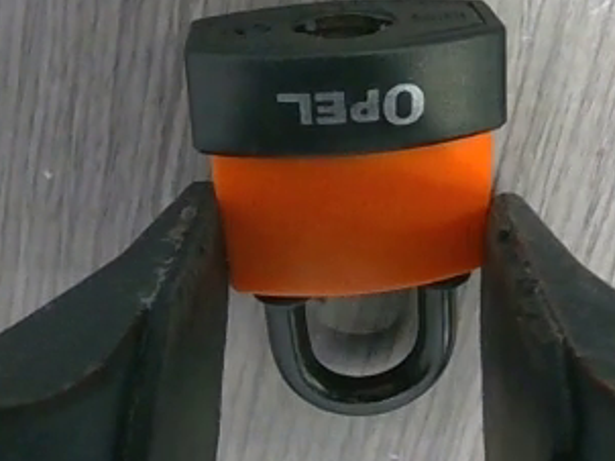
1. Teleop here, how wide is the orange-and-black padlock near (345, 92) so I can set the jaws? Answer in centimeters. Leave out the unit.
4.0
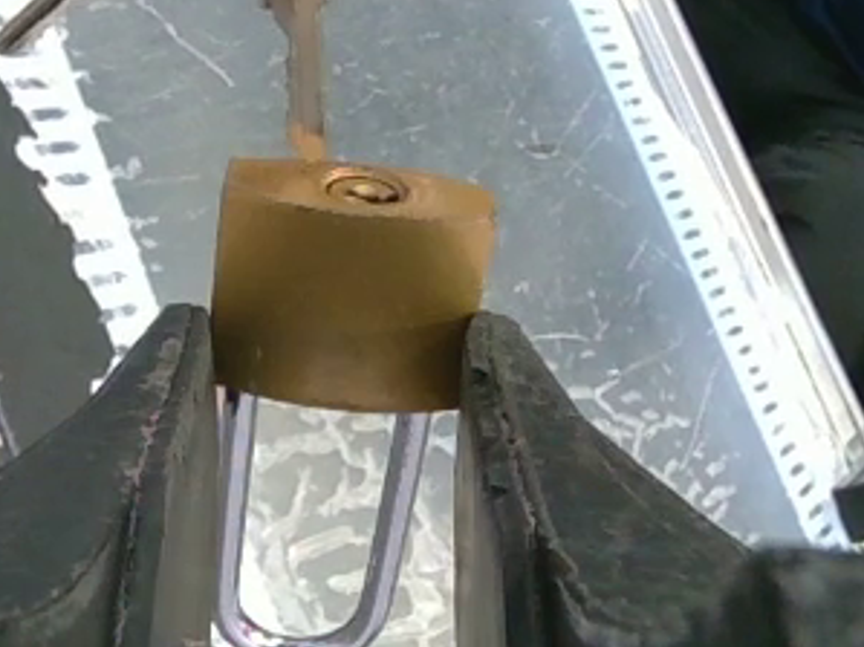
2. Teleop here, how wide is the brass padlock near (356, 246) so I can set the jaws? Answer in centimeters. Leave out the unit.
2.9
